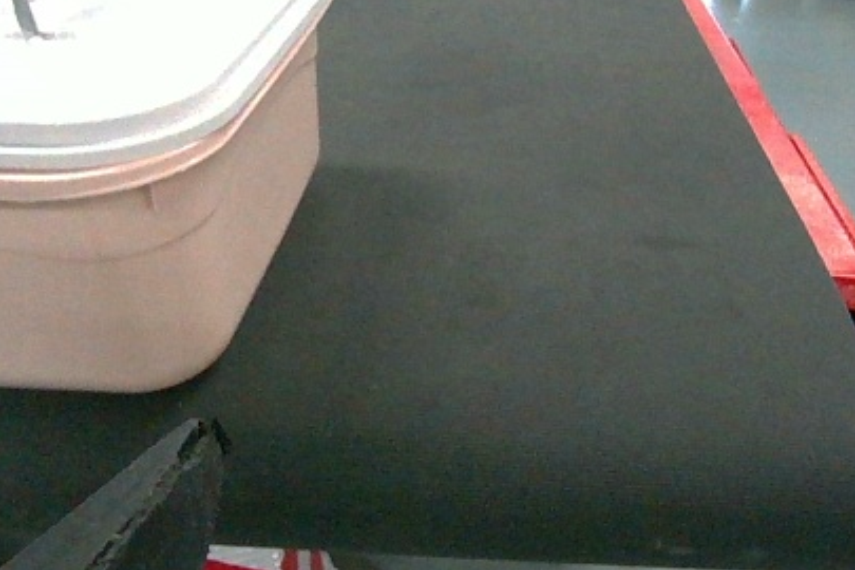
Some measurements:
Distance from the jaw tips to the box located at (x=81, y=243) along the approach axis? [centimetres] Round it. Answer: ~23 centimeters
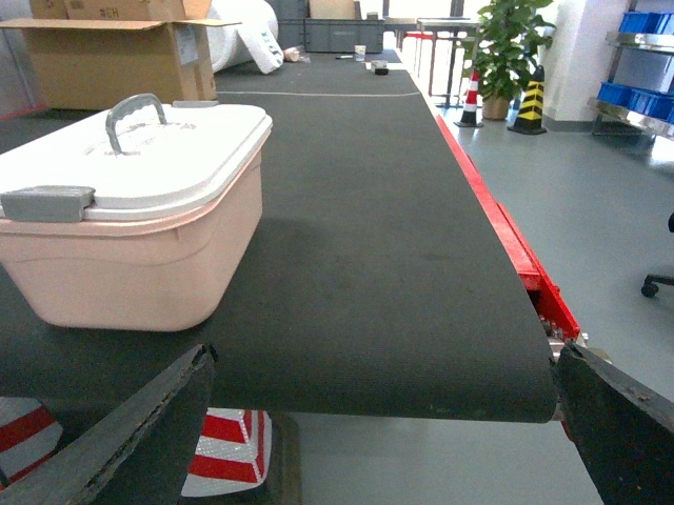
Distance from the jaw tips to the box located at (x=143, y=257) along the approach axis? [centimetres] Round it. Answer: ~23 centimeters
